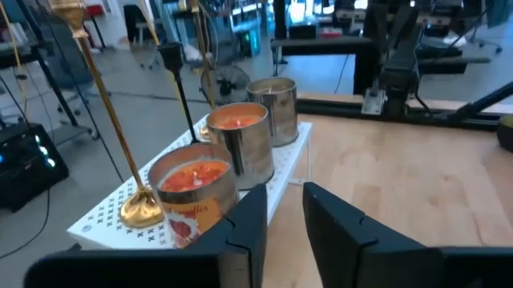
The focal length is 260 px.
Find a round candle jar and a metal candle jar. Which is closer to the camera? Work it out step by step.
Round candle jar: pixel (191, 175), depth ≈ 25.0 cm
Metal candle jar: pixel (271, 91), depth ≈ 39.5 cm
Comparison: 25.0 < 39.5
Closer: round candle jar
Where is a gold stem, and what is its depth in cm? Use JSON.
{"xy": [86, 51], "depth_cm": 22.4}
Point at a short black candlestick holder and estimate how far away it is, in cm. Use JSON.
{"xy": [170, 49], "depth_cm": 30.5}
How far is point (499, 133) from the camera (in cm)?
57.0
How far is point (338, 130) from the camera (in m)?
0.71
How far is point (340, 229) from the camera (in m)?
0.07
